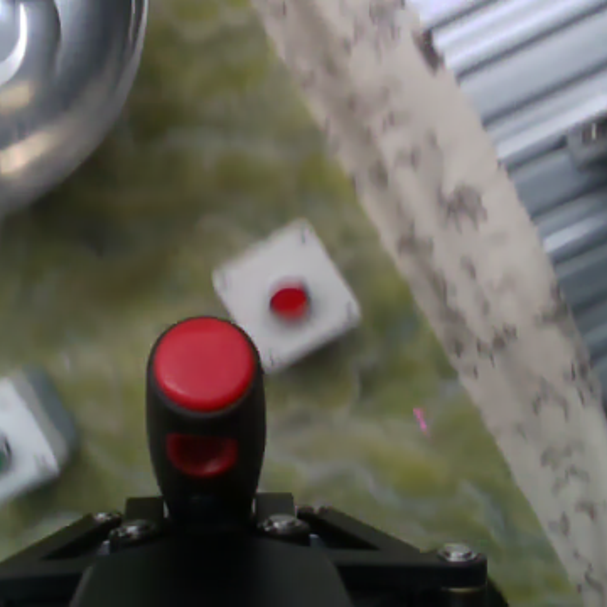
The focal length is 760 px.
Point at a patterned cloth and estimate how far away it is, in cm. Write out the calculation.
Location: (395, 115)
Edge pixels: (425, 315), (543, 249)
Size in pixels = √((543 − 425)² + (315 − 249)²) = 135 px
Actual size ≈ 9.9 cm
Distance = focal length × actual size ÷ size in pixels = 760 × 9.9 ÷ 135 = 55.7 cm
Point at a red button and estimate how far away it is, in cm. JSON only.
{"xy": [290, 302], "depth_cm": 47.9}
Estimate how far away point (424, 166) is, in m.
0.545
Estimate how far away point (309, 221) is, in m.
0.568
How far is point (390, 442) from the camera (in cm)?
58.5
